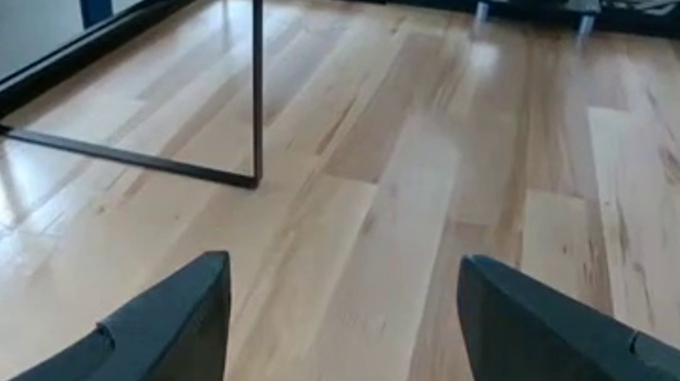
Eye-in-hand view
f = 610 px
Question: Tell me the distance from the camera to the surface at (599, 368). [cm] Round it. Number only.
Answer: 7

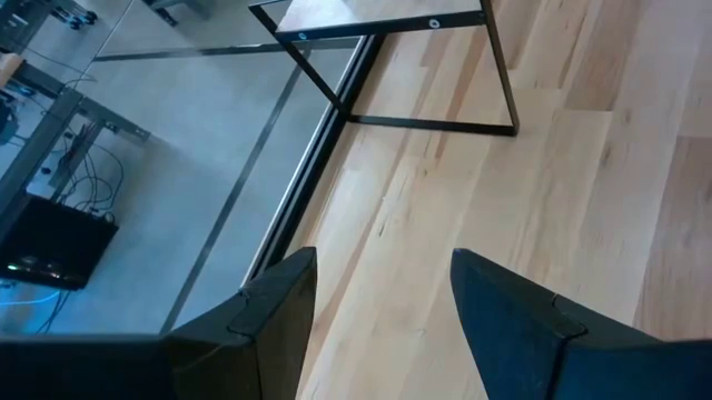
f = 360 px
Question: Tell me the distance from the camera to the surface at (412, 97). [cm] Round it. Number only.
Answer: 41

